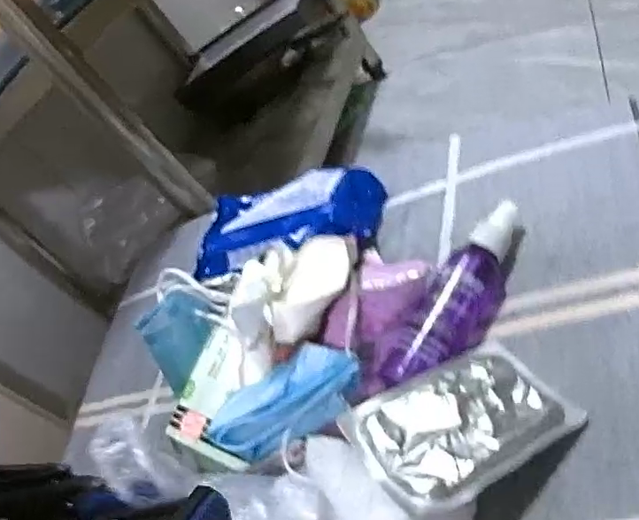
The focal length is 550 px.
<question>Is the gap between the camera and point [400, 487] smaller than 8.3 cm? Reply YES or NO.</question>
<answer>NO</answer>
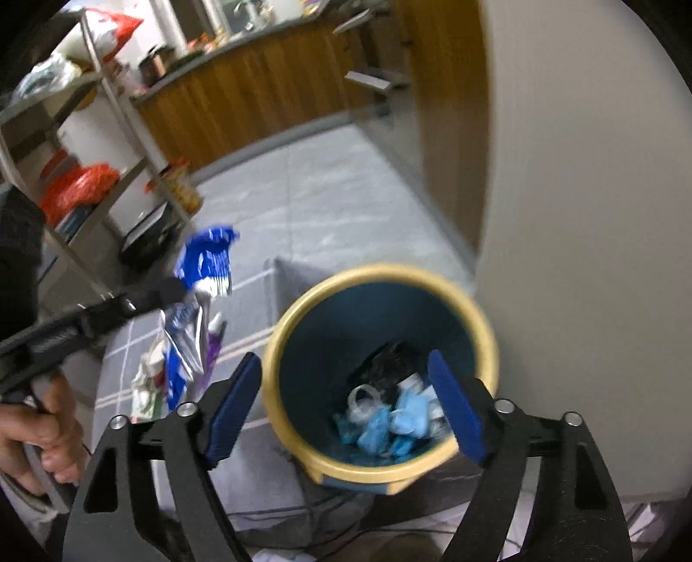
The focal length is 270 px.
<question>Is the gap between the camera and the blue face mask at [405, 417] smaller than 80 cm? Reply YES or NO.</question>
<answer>YES</answer>
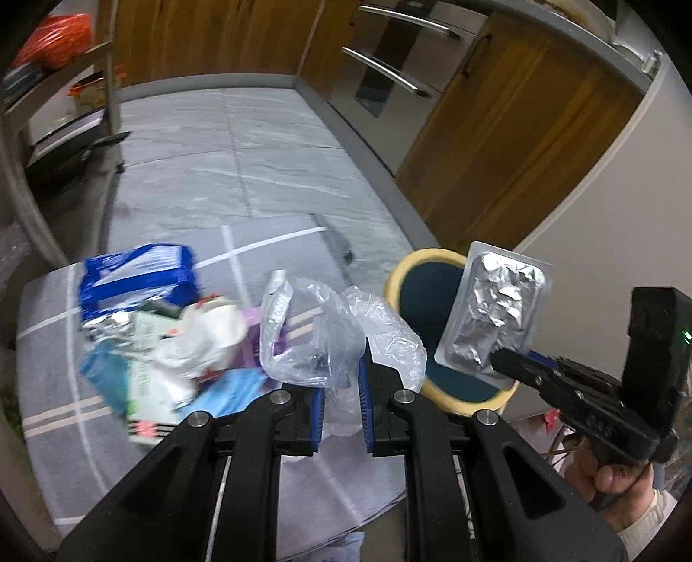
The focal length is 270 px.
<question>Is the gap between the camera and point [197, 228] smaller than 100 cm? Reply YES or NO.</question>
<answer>YES</answer>
